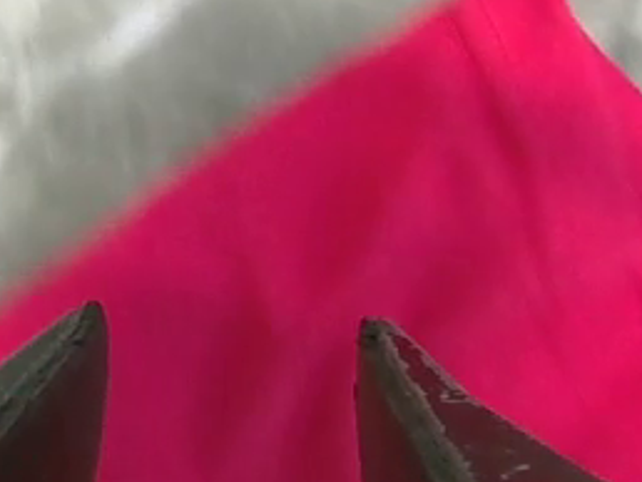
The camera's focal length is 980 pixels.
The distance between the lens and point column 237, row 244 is seven inches.
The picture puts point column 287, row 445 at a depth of seven inches.
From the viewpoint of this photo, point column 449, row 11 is seven inches away.
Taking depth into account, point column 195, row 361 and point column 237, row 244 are one inch apart.
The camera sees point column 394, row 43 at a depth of seven inches.
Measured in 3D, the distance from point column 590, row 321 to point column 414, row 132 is two inches.
